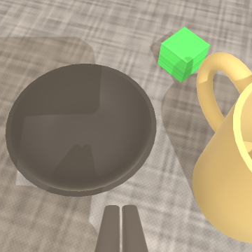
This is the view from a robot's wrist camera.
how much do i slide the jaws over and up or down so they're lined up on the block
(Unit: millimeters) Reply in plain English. That's 44 millimeters right and 23 millimeters up.
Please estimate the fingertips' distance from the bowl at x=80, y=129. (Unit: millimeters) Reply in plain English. 110 millimeters from the fingertips.
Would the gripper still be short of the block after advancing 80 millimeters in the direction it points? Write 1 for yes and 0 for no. 1
